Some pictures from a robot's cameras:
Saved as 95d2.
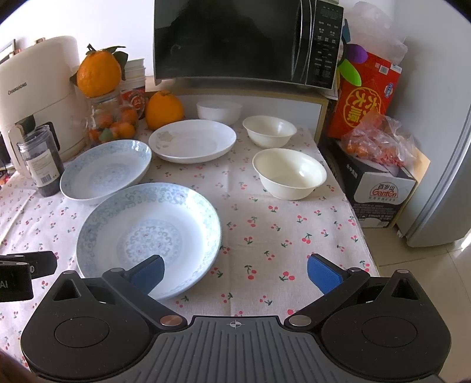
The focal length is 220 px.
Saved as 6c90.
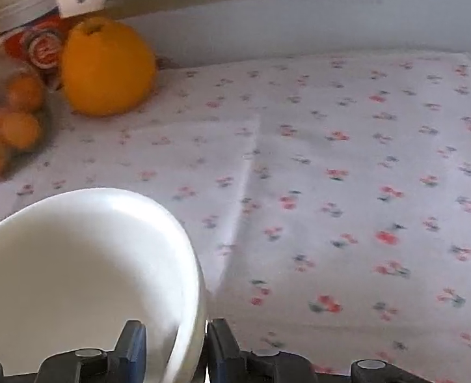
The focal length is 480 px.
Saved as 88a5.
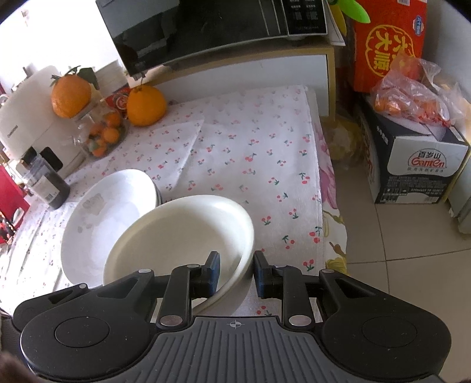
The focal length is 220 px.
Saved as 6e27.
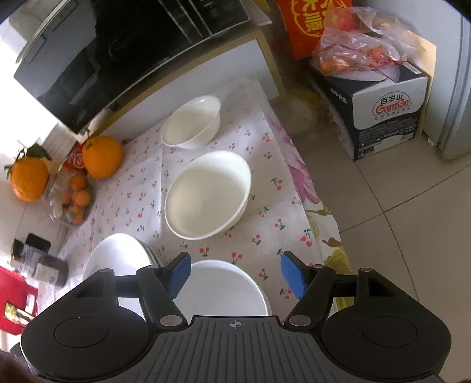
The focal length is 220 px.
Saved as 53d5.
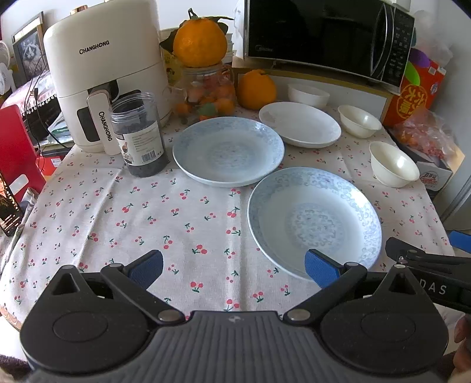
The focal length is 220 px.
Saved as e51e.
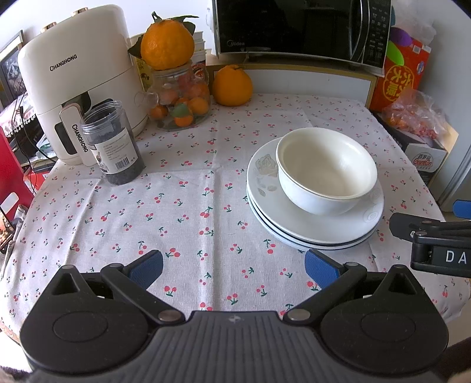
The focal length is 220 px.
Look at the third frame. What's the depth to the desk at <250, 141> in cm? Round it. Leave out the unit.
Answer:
33
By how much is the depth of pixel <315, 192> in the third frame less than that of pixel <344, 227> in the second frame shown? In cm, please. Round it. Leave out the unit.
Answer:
7
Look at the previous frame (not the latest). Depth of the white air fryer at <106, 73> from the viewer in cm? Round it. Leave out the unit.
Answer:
27
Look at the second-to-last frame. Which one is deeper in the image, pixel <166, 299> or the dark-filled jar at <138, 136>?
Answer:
dark-filled jar at <138, 136>
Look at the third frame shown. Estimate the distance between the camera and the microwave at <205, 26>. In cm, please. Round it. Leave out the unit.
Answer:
32
